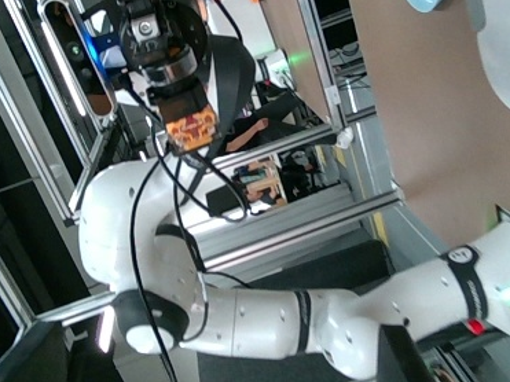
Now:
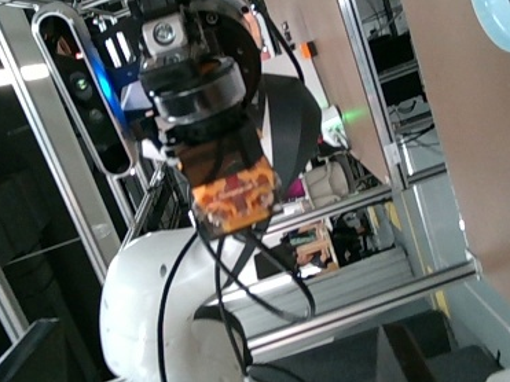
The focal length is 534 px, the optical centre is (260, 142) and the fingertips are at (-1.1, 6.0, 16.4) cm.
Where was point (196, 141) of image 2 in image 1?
[167, 95]
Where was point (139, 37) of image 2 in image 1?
[124, 25]
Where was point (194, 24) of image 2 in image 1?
[163, 19]
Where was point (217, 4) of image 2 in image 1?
out of view
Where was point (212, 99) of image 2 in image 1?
[177, 71]
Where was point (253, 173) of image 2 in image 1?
[202, 115]
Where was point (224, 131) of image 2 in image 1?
[184, 89]
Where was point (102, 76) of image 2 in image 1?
[90, 43]
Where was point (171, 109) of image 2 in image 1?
[152, 77]
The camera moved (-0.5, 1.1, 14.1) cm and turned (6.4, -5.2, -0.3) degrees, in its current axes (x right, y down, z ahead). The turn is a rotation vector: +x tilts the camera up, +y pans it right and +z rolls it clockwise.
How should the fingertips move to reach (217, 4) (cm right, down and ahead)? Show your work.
Match in image 1: out of view, so can't triangulate
Estimated depth ≈ 29.9 cm
Right of the camera = (x - centre x) · depth / focal length = (217 - 260) · 29.9 / 534 = -2.4 cm
Down from the camera = (y - centre y) · depth / focal length = (4 - 142) · 29.9 / 534 = -7.7 cm
From the fingertips = (right, down, depth) - fingertips = (-2.4, -7.7, 29.9) - (-1.1, 6.0, 16.4) = (-1.3, -13.7, 13.5) cm
Is that point where the fingertips would close? no
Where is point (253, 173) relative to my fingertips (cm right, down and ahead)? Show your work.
Match in image 1: (202, 115)
Lens distortion: small
Without the rotation = (202, 115) rotated by (-6.4, 5.2, 0.3) degrees = (251, 175)
Parallax in x = 251 - 253 = -2 px, too small to triangulate
Estimated depth ≈ 19.8 cm
Right of the camera = (x - centre x) · depth / focal length = (253 - 260) · 19.8 / 534 = -0.3 cm
Down from the camera = (y - centre y) · depth / focal length = (173 - 142) · 19.8 / 534 = 1.1 cm
From the fingertips = (right, down, depth) - fingertips = (-0.3, 1.1, 19.8) - (-1.1, 6.0, 16.4) = (0.8, -4.9, 3.4) cm
Is that point where the fingertips would close? no
